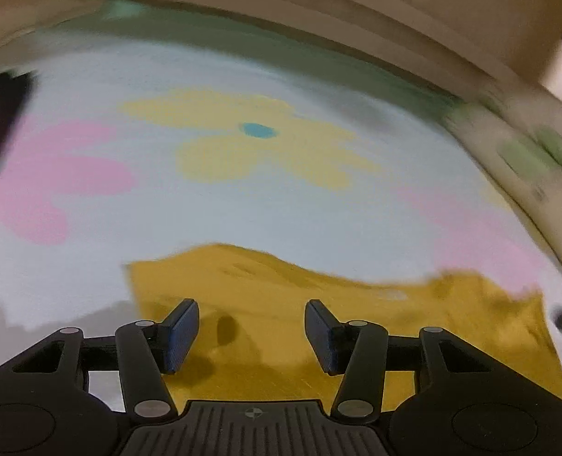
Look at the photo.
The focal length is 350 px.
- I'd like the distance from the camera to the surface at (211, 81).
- 495 mm
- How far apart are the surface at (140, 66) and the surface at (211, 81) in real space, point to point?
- 120 mm
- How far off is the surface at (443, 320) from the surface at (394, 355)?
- 212 mm
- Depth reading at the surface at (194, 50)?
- 577 mm
